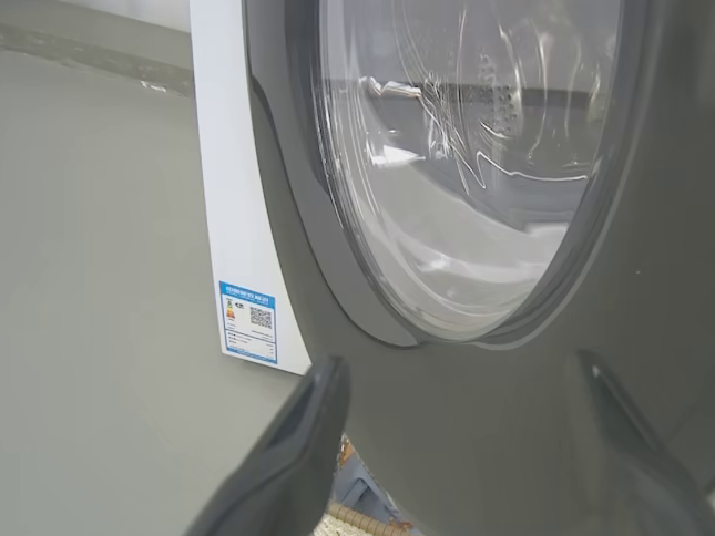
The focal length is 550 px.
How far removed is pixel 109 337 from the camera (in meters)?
0.73

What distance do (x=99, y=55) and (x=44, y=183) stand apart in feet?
1.59

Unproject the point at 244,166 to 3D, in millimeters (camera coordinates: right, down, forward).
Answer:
(-99, -92, 533)

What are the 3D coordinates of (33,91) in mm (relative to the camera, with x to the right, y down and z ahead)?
(-649, -361, 1258)

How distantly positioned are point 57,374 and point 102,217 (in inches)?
12.76

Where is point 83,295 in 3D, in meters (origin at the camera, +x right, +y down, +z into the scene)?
(-0.344, 0.036, 0.784)

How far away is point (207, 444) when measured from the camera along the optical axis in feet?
2.00

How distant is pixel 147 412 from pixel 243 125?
333 millimetres

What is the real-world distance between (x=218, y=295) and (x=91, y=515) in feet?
0.77

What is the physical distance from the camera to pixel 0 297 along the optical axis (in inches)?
30.20

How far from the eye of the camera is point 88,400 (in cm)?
64.7

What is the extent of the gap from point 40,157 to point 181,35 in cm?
53.1

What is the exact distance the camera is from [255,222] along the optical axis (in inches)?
22.40

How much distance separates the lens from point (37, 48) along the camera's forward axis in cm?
137.1

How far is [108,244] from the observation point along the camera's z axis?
877 millimetres

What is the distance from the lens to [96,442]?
606 millimetres

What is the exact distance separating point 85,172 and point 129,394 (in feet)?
1.72

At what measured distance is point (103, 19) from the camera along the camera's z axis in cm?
143.5
